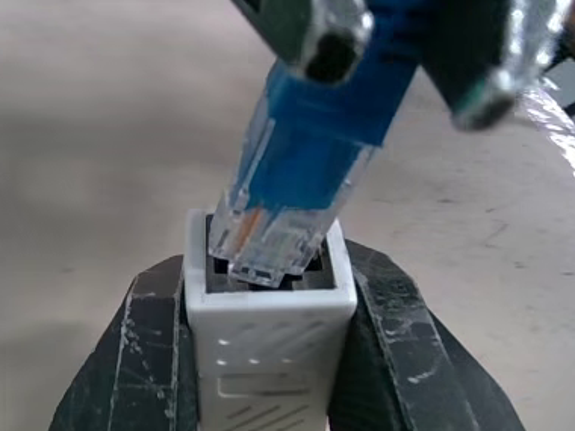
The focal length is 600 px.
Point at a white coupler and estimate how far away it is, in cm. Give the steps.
Pixel: (268, 362)
Opposite edges: (189, 325), (348, 325)
Size in pixels = 348 - 189 = 159 px
True size ~ 2.0 cm
Depth = focal length * true size / size in pixels = 600 * 2.0 / 159 = 7.5 cm
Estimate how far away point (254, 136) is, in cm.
6.7
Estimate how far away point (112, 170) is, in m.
0.15
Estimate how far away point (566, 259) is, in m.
0.17
